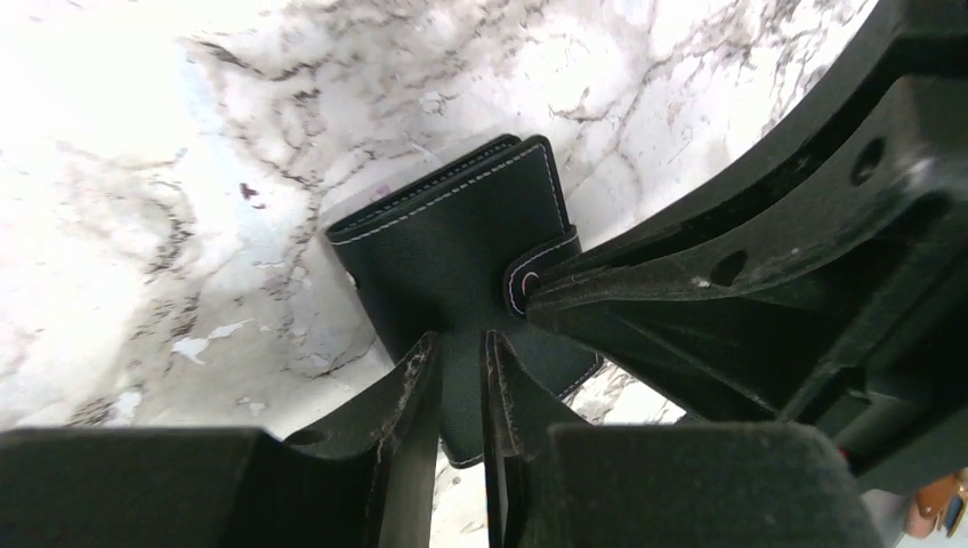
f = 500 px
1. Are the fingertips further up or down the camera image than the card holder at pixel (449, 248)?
down
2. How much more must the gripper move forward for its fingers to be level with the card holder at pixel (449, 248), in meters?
0.027
